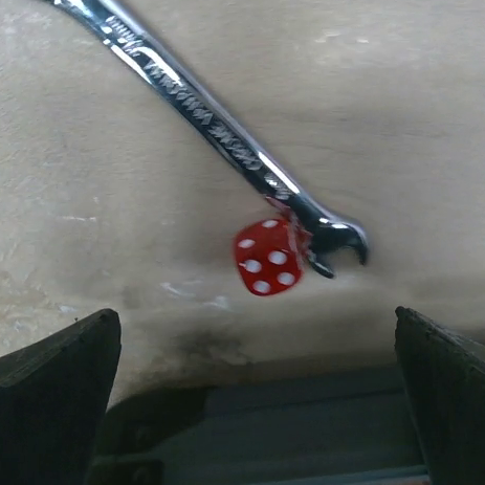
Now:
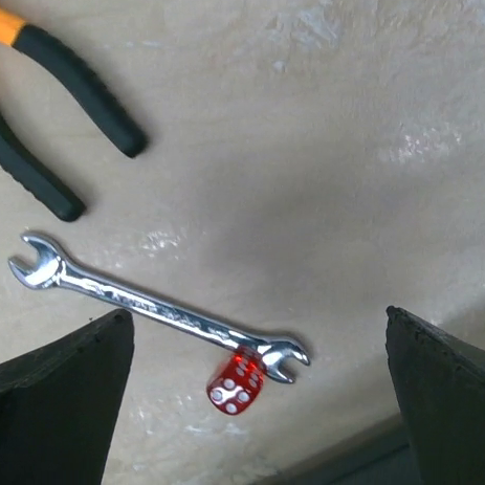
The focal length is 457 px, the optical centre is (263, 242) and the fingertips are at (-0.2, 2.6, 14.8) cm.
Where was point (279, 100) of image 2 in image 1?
out of view
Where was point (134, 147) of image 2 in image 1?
out of view
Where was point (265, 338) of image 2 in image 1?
[328, 214]
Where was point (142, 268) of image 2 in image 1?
[210, 43]
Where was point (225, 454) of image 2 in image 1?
[195, 327]
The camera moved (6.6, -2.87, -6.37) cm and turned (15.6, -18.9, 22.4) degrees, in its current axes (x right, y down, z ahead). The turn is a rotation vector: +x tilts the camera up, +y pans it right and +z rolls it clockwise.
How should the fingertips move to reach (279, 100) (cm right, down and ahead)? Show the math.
In image 1: out of view, so can't triangulate
Depth by eye ≈ 16.9 cm
Right of the camera = (x - centre x) × depth / focal length = (279 - 263) × 16.9 / 457 = 0.6 cm
Down from the camera = (y - centre y) × depth / focal length = (100 - 242) × 16.9 / 457 = -5.3 cm
Offset = (right, down, depth) - fingertips = (0.6, -5.3, 16.9) - (-0.2, 2.6, 14.8) = (0.8, -7.9, 2.1) cm
Between the fingers? no
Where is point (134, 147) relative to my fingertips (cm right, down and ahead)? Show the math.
In image 1: out of view, so can't triangulate
Depth by eye ≈ 17.2 cm
Right of the camera = (x - centre x) × depth / focal length = (134 - 263) × 17.2 / 457 = -4.9 cm
Down from the camera = (y - centre y) × depth / focal length = (147 - 242) × 17.2 / 457 = -3.6 cm
Offset = (right, down, depth) - fingertips = (-4.9, -3.6, 17.2) - (-0.2, 2.6, 14.8) = (-4.7, -6.2, 2.4) cm
Between the fingers? no
